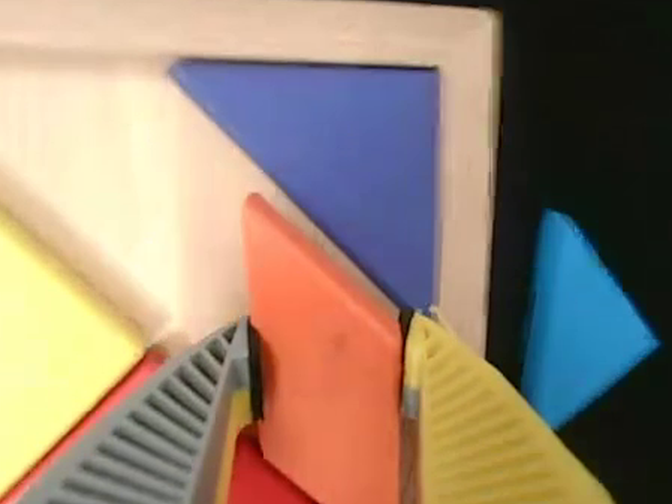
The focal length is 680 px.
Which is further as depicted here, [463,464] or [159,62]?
[159,62]

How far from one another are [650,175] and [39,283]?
0.12 meters

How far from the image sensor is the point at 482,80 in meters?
0.13

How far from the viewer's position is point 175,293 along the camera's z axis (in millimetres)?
125

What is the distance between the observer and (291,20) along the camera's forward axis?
119mm

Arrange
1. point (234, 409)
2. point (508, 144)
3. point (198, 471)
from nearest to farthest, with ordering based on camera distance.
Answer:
point (198, 471), point (234, 409), point (508, 144)

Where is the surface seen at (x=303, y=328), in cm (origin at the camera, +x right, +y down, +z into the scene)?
(-0.6, 1.3, 12.0)

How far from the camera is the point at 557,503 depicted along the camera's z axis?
0.08 meters

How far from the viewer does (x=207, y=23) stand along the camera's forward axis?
0.12m

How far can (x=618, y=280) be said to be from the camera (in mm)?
144

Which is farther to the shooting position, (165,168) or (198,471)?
(165,168)

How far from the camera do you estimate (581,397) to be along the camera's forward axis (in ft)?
0.46

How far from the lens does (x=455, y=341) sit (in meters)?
0.12

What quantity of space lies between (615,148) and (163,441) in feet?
0.34

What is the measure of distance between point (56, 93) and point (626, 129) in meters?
0.11

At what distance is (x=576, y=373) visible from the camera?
0.14m

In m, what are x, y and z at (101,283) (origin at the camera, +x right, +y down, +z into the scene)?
(-0.042, 0.006, 0.122)

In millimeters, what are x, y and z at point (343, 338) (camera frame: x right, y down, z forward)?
(1, 15, 119)

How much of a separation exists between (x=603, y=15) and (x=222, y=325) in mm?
95

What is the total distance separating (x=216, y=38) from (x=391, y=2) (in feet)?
0.11

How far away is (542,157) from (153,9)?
78 mm

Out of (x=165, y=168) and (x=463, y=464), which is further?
(x=165, y=168)

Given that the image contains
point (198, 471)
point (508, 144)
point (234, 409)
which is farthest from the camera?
point (508, 144)
